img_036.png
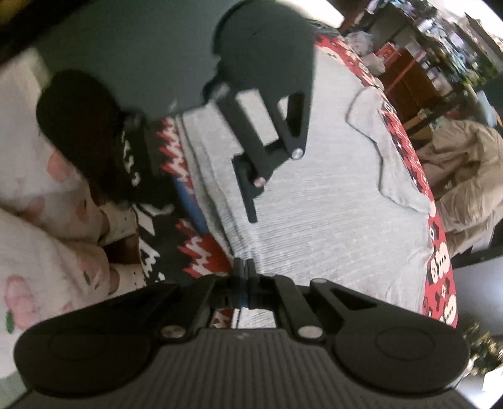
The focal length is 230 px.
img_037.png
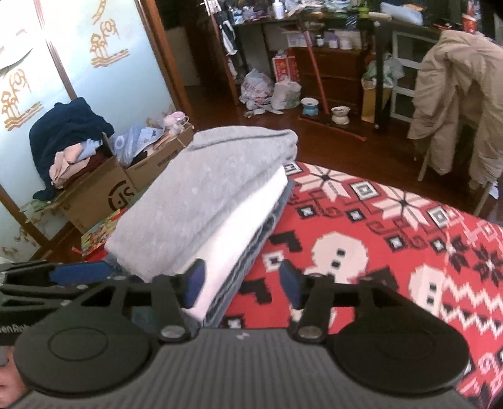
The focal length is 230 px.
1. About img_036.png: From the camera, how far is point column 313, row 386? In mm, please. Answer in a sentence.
From the lens, point column 313, row 386 is about 36 mm away.
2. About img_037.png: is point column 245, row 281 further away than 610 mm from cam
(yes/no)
No.
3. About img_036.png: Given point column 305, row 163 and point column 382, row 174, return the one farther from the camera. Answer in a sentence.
Of point column 305, row 163 and point column 382, row 174, the one with the larger depth is point column 382, row 174.
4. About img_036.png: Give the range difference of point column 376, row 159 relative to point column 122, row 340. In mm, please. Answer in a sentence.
The distance from the camera to point column 376, row 159 exceeds that to point column 122, row 340 by 263 mm.
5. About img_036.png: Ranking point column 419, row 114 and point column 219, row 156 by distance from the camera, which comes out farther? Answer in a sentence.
Ranking point column 419, row 114 and point column 219, row 156 by depth, the farther comes out as point column 419, row 114.
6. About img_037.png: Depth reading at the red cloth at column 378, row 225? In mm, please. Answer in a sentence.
Measured from the camera, the red cloth at column 378, row 225 is 278 mm away.
